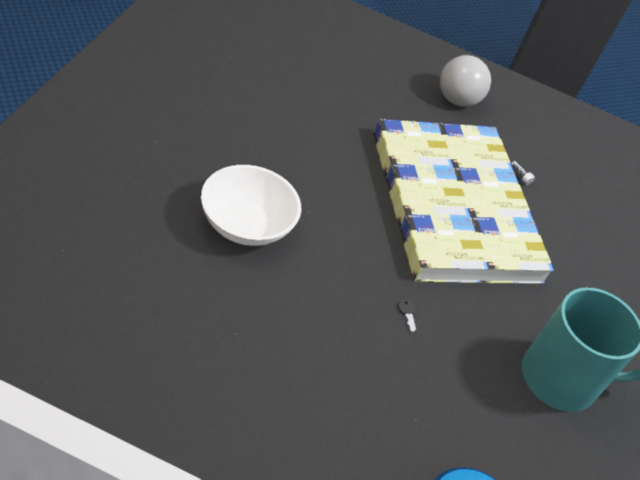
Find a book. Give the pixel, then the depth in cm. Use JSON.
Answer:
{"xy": [459, 204], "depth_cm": 104.3}

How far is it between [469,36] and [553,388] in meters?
1.901

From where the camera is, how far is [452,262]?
0.980 metres

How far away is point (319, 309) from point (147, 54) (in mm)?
425

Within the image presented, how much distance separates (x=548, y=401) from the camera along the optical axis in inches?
35.87

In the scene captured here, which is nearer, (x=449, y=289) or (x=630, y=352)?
(x=630, y=352)

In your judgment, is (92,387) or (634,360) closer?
(92,387)

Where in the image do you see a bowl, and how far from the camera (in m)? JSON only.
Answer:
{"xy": [250, 204], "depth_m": 0.995}

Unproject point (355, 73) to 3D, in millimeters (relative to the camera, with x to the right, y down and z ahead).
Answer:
(48, -223, 1202)

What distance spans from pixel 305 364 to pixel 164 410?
147mm

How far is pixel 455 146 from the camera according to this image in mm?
1111

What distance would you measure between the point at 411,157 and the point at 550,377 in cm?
32.3

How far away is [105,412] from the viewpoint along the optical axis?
2.610 ft

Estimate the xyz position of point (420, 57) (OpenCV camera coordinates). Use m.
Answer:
(0.141, -0.256, 1.260)

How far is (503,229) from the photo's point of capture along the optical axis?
1033 mm

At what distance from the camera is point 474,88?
3.810 feet

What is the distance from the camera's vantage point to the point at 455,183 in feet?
3.496

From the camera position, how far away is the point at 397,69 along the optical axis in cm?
122.9

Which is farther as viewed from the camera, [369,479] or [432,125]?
[432,125]
